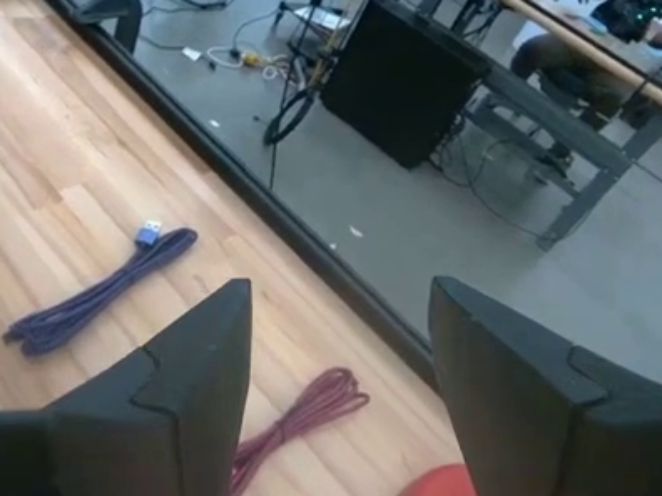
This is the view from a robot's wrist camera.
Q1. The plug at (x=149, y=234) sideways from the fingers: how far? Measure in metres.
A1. 0.129 metres left

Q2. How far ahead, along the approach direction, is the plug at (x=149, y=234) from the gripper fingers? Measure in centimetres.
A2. 31.0 centimetres

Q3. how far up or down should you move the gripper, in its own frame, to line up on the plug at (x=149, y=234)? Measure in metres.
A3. 0.120 metres down

